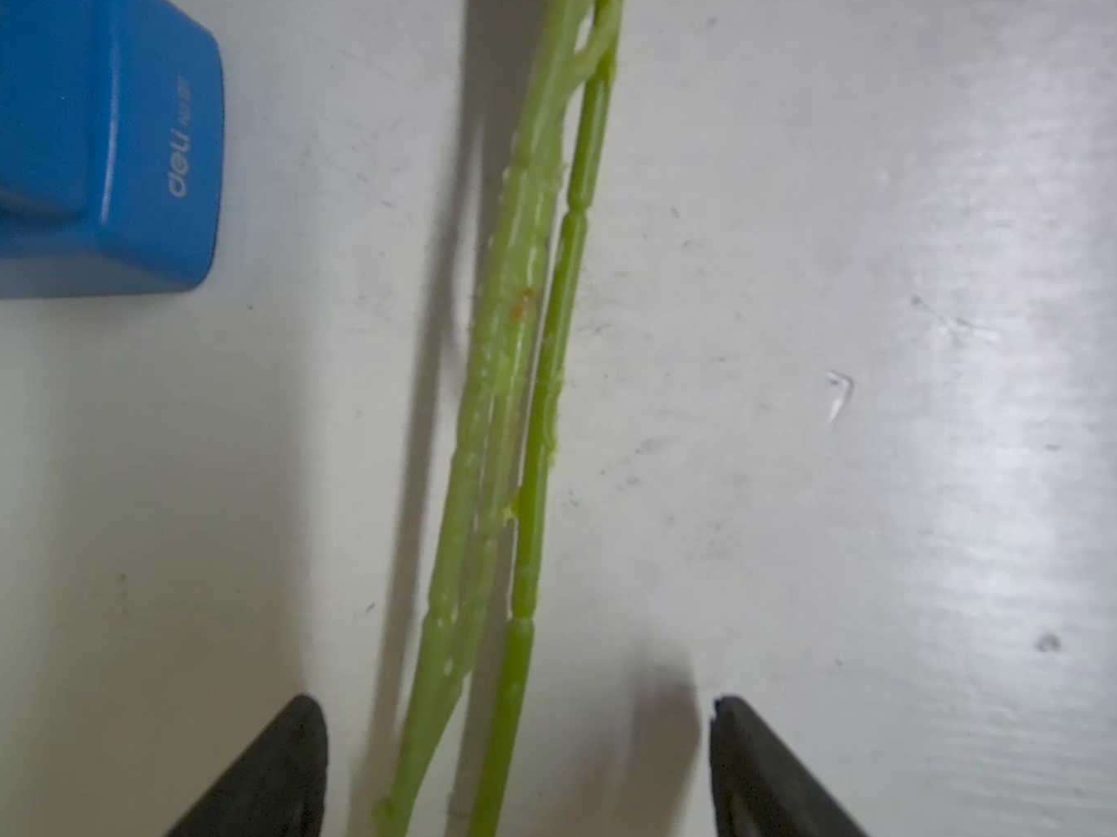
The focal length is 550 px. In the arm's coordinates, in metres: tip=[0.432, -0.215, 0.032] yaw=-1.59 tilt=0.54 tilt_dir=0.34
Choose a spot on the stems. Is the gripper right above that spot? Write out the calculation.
Stems: at (503, 443)
Spot straight below the gripper: (535, 696)
Gap right in the picture ~ -0.005 m
Gap up in the picture ~ 0.047 m
Picture right, in the arm's axes = (cos(yaw), sin(yaw)) = (cos(-1.59), sin(-1.59)) = (-0.019, -1.000)
Picture up, in the arm's axes = (-sin(yaw), cos(yaw)) = (1.000, -0.019)
Move = gap right * picture right + gap up * picture up = -0.005 * (-0.019, -1.000) + 0.047 * (1.000, -0.019) = (0.047, 0.004) m
Target = tip + move = (0.432, -0.215) + (0.047, 0.004) = (0.479, -0.211) m
Length of the move = sqrt(0.047**2 + 0.004**2) = 0.047 m
Lined up (within 0.02 m)? 0.047 >= 0.02, so no
